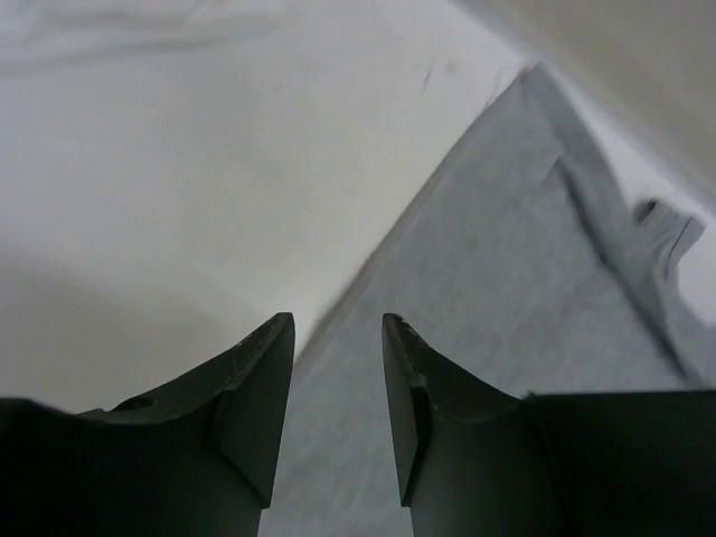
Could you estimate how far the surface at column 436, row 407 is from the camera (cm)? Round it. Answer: 7
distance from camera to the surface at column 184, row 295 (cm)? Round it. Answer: 22
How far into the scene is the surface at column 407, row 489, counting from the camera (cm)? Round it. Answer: 9
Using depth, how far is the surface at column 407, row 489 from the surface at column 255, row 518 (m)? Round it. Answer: 0.04
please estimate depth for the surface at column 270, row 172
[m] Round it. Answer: 0.24
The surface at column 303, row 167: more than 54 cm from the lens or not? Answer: no
